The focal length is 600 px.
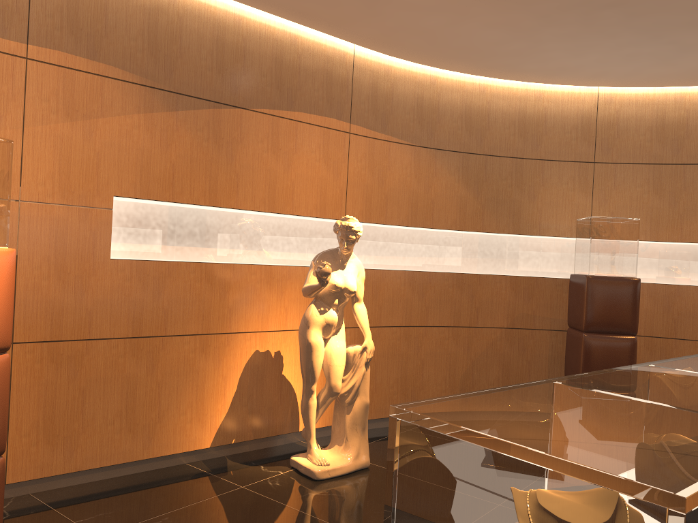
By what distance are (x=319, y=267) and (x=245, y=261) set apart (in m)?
0.81

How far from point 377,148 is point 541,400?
4.12 meters

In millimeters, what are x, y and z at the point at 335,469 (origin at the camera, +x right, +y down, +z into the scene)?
(-93, 1450, 4209)

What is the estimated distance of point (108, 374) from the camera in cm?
390

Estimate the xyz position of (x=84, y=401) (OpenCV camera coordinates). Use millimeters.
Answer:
(-1668, 882, 3808)

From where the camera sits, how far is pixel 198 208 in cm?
427

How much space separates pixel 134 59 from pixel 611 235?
396 cm

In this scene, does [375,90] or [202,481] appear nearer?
[202,481]

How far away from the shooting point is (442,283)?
571 centimetres

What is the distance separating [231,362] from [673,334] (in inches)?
164

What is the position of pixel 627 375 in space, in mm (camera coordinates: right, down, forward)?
(852, 349, 1849)

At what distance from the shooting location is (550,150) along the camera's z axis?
19.4 feet

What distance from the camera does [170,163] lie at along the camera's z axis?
162 inches

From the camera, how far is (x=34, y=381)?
3614 millimetres

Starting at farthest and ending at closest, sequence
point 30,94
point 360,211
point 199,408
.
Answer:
point 360,211 → point 199,408 → point 30,94

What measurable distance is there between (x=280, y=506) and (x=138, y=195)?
7.14 feet

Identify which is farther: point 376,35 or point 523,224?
point 523,224

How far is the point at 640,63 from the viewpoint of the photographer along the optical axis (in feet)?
16.8

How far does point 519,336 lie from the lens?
5916mm

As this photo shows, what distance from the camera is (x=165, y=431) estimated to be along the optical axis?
4.17 metres

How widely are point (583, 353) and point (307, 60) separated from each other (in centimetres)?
332

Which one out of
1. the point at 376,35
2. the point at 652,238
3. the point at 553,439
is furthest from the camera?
the point at 652,238

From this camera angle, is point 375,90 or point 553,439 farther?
point 375,90
